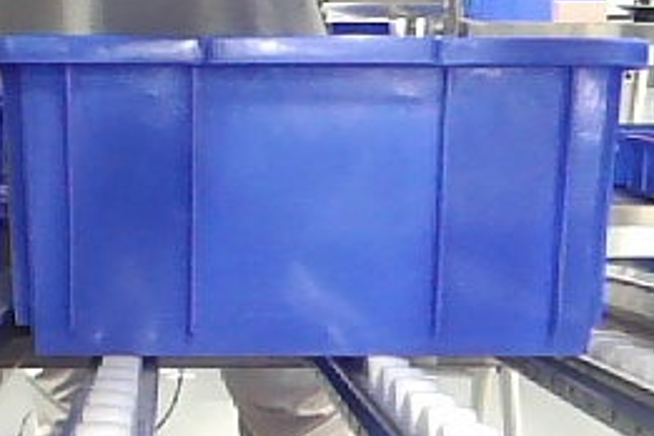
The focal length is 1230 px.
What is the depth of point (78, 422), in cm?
52.8
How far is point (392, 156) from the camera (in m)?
0.660
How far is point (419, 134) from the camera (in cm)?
65.7
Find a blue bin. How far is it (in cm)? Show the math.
Location: (229, 194)
Edges: (13, 195), (607, 195)
Size in pixels = 607 - 13 = 594 px
True size ≈ 32.4 cm
Distance from the camera = focal length · true size / size in pixels = 1230 · 32.4 / 594 = 67.1 cm
